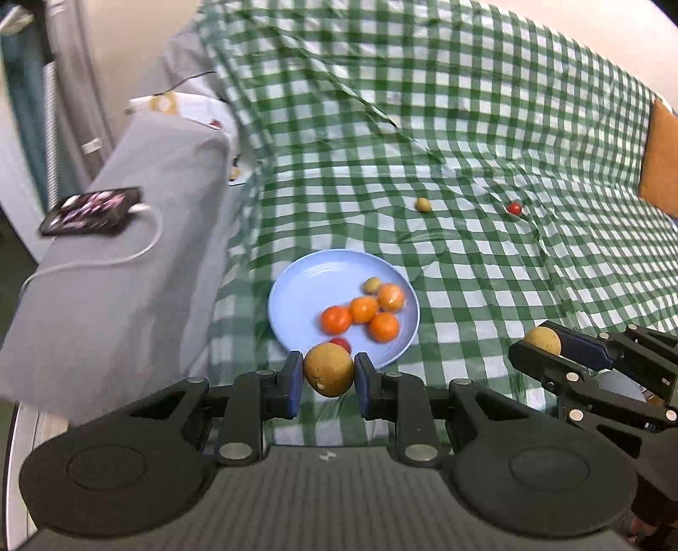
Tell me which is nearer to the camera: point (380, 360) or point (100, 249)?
point (100, 249)

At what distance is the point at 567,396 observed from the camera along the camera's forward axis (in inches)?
4.51

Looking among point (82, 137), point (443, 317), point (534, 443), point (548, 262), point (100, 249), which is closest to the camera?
point (534, 443)

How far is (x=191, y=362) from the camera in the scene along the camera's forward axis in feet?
1.15

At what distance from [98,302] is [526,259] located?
0.65 metres

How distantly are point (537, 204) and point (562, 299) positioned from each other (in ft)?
0.92

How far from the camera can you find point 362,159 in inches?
26.12

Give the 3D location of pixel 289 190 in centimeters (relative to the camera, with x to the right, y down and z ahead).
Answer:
(-8.0, -18.1, 60.3)

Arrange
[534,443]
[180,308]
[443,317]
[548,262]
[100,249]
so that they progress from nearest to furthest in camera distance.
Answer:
[534,443] < [100,249] < [180,308] < [443,317] < [548,262]

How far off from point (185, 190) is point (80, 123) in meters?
0.56

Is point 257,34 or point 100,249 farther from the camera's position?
point 257,34

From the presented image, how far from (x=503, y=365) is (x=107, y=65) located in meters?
1.23

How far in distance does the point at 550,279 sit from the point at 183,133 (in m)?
0.69

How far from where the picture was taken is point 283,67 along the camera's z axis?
1.828 ft

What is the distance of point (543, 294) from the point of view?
456mm

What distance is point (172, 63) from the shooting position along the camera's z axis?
496mm

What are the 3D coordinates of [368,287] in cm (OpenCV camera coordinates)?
(5.3, 0.6, 44.0)

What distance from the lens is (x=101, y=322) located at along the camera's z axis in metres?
0.24

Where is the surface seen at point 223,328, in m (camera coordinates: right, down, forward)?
(-0.130, 0.056, 0.365)

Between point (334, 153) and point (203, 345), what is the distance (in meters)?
0.50

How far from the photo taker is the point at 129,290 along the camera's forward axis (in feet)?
0.91

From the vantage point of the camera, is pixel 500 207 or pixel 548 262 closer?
pixel 548 262

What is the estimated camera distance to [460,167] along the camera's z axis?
2.147 ft
